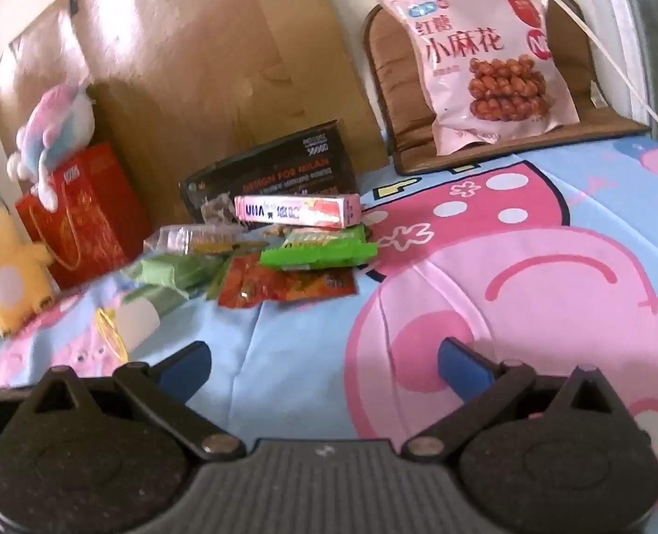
measured depth of the spot at pixel (380, 365): 16.0 cm
measured depth of the spot at pixel (116, 434): 5.2 cm
measured depth of the spot at pixel (272, 231): 29.2 cm
measured depth of the spot at pixel (315, 70): 43.6 cm
measured depth of the spot at pixel (180, 42): 41.0 cm
measured depth of the spot at pixel (428, 178): 35.3 cm
